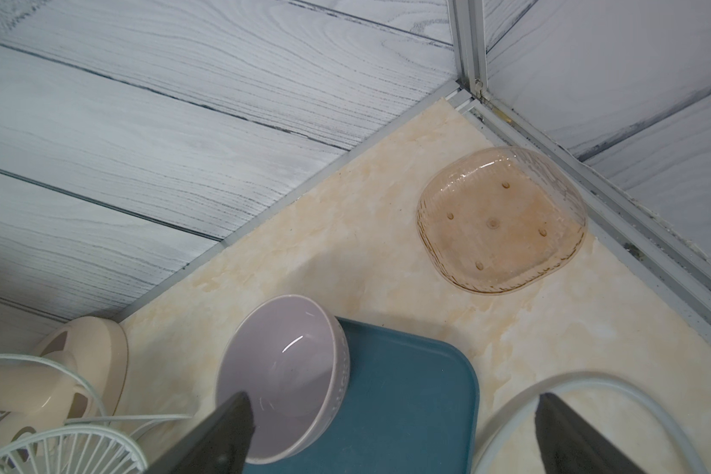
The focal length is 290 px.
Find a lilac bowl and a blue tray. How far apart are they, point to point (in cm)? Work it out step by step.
Lilac bowl: at (284, 362), depth ~ 27.1 cm
Blue tray: at (404, 423), depth ~ 23.4 cm
Gap across the image ~ 11.6 cm
Depth gap = 27.1 - 23.4 = 3.7 cm
Distance = sqrt(gap across the image**2 + depth gap**2) = sqrt(11.6**2 + 3.7**2) = 12.2 cm
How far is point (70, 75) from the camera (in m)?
0.256
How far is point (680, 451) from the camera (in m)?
0.181
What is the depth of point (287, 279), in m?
0.346
